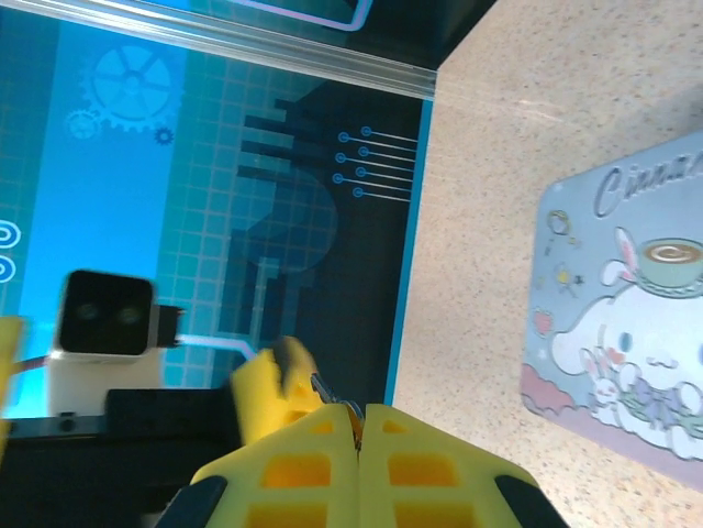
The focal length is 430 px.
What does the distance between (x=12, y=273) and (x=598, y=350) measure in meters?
0.79

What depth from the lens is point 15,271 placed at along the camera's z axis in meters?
0.66

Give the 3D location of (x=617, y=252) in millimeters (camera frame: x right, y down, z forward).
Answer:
(118, -7, 190)

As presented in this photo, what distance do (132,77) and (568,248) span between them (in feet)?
2.37

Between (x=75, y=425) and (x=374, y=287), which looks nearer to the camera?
(x=75, y=425)

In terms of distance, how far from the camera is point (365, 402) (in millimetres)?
769

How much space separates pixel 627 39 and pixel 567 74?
0.07 metres

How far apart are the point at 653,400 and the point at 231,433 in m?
0.18

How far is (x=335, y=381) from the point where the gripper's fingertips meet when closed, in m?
0.69

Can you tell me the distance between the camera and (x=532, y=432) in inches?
13.58

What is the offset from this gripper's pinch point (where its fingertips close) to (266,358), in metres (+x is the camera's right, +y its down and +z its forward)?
(-0.038, 0.003, 0.087)

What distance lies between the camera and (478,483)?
6.1 centimetres

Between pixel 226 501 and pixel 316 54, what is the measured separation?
0.78 m

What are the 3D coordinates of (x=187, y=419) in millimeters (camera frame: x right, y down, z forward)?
(-76, 69, 196)

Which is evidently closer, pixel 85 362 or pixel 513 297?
pixel 85 362

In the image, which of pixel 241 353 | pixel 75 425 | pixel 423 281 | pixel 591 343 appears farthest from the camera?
pixel 241 353

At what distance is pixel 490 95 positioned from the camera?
0.50m

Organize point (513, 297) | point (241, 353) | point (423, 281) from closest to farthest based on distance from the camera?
point (513, 297)
point (423, 281)
point (241, 353)

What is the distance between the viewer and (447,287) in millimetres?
546

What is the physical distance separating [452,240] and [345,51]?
15.56 inches

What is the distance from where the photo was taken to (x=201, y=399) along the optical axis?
206mm

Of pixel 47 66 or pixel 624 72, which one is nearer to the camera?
pixel 624 72

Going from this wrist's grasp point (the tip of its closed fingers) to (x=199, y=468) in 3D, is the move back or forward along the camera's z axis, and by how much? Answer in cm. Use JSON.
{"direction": "forward", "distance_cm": 9.1}

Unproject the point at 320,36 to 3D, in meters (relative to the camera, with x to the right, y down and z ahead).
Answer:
(-0.054, -0.378, 0.699)

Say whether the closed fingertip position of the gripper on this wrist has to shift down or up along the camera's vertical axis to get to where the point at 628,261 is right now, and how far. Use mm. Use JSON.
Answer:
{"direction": "up", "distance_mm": 38}

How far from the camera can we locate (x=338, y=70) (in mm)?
736

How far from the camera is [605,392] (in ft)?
0.61
